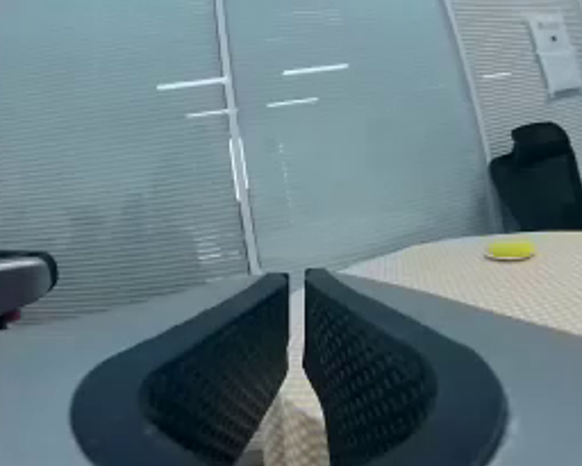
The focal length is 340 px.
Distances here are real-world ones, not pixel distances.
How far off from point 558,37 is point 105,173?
2.384 meters

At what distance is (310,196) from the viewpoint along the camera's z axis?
135.0cm

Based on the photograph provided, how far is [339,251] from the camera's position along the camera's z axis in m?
1.397

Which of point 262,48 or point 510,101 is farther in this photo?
point 510,101

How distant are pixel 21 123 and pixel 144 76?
559mm

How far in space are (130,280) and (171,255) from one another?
0.189 metres

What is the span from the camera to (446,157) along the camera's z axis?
1.417 meters

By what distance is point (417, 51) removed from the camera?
1332 mm

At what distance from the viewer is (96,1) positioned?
1103 mm

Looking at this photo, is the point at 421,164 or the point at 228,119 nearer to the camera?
the point at 228,119

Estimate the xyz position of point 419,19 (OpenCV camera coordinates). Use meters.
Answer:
(0.614, -0.949, 1.313)

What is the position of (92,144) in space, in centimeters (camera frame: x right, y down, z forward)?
(-77.5, -29.9, 120.2)

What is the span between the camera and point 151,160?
124.3 centimetres

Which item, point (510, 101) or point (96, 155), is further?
point (510, 101)

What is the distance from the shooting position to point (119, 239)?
4.171 ft

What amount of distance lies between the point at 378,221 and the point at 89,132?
1201mm

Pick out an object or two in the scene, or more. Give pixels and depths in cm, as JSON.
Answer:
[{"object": "corn cob", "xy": [510, 248], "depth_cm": 93.4}]

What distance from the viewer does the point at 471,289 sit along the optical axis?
2.728 feet
